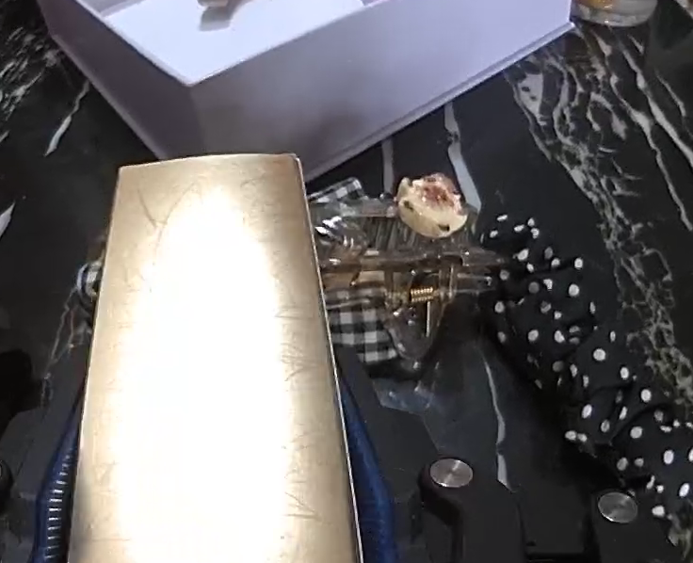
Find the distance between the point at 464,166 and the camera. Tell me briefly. The z-distance from the camera to the point at 464,166 is 21.7 centimetres.
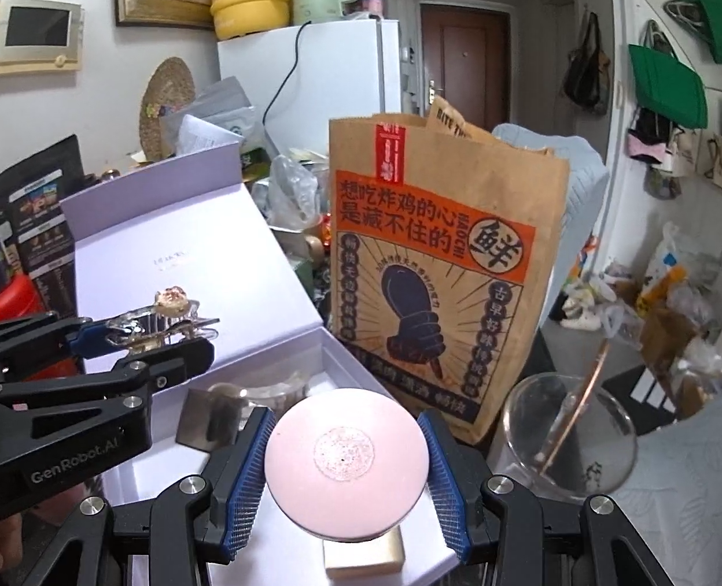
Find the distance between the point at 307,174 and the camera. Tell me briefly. The z-distance from the camera to the point at 307,174 is 46.4 centimetres.
